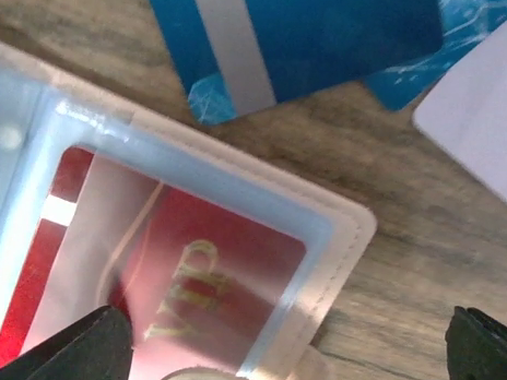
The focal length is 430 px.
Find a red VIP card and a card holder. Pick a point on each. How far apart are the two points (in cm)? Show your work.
Red VIP card: pixel (198, 273), depth ≈ 9.3 cm
Card holder: pixel (8, 294), depth ≈ 9.0 cm
Difference in the image plane ≈ 4.0 cm
Depth difference = 9.3 - 9.0 = 0.3 cm
Distance = √(difference in the image plane² + depth difference²) = √(4.0² + 0.3²) = 4.0 cm
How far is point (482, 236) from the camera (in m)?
0.105
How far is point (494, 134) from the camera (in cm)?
9.6
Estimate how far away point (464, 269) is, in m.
0.108
